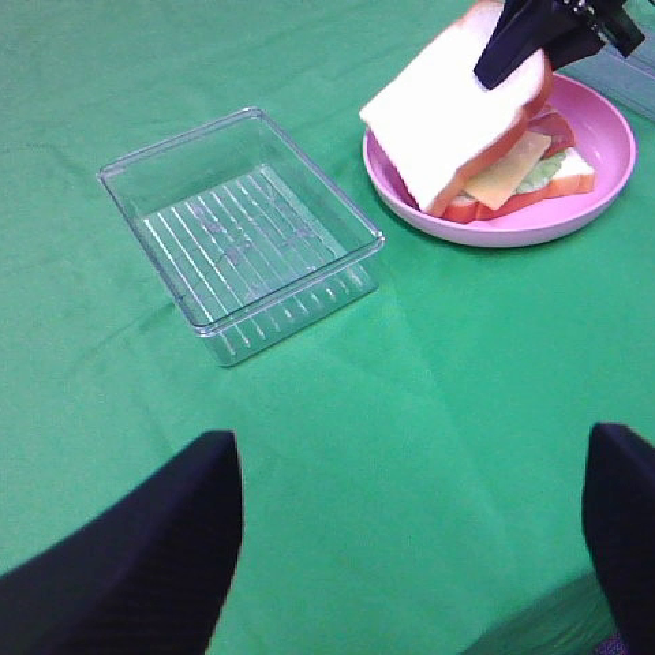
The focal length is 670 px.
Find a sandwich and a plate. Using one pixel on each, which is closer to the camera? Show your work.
Sandwich: at (476, 153), depth ≈ 46.0 cm
Plate: at (605, 135), depth ≈ 54.6 cm
Compare the depths: 46.0 < 54.6
Closer to the camera: sandwich
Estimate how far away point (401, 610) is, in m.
0.336
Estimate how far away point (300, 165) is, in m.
0.507
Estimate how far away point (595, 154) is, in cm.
54.3
